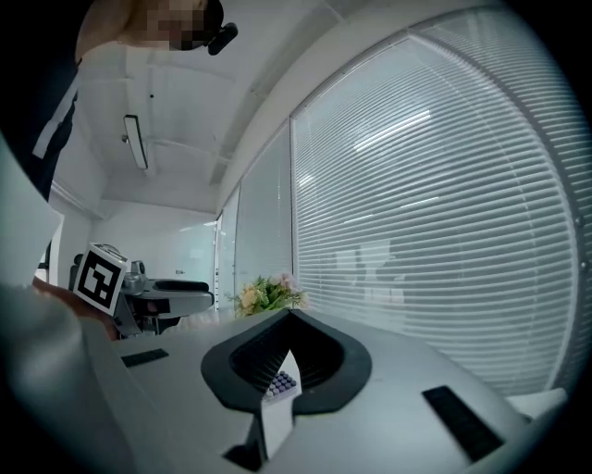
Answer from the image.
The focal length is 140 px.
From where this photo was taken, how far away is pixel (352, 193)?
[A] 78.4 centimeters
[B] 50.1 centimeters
B
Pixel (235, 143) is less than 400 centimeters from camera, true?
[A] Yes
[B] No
A
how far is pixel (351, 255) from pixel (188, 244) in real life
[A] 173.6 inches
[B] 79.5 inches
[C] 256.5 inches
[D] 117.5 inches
D
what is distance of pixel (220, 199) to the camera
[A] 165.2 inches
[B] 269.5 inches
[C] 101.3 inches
C
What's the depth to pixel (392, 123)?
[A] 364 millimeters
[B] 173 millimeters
A
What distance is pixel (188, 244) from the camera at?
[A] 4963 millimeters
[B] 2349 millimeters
B
